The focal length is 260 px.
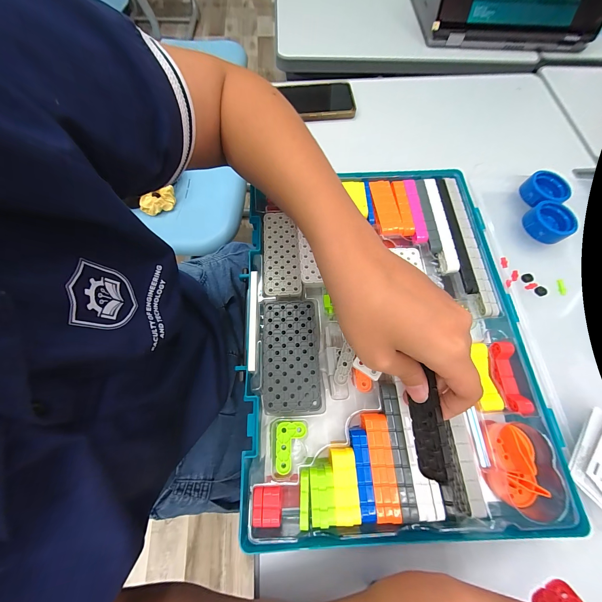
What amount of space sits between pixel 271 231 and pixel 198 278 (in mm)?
240

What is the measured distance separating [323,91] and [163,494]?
0.67 m

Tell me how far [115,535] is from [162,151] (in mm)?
265

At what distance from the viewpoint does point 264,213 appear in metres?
0.29

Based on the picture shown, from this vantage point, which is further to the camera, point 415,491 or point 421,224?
point 421,224

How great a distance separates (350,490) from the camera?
198mm

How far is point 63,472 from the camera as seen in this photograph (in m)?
0.14

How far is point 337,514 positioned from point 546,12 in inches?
28.77

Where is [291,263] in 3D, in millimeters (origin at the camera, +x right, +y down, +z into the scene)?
(-10, -40, 273)

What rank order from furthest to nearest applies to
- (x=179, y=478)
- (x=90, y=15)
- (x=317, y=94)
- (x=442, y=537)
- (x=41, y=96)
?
1. (x=317, y=94)
2. (x=179, y=478)
3. (x=442, y=537)
4. (x=90, y=15)
5. (x=41, y=96)

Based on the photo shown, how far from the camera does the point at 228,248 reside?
0.53 m

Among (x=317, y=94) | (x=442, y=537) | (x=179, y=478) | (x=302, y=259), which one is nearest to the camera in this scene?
(x=442, y=537)

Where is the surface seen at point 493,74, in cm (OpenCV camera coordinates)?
(31.3, -36.8, 41.8)

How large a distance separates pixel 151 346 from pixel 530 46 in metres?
0.73

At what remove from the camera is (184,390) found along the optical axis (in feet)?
1.03

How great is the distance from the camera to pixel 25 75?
12.1 cm

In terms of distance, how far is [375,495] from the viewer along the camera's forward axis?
198 millimetres

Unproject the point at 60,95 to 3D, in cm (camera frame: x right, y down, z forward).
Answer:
(-12.4, -10.6, 13.2)

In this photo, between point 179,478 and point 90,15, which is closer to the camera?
point 90,15

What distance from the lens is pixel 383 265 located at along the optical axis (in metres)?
0.16

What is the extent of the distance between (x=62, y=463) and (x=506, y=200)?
1.634ft

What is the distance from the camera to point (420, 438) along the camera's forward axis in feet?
0.63
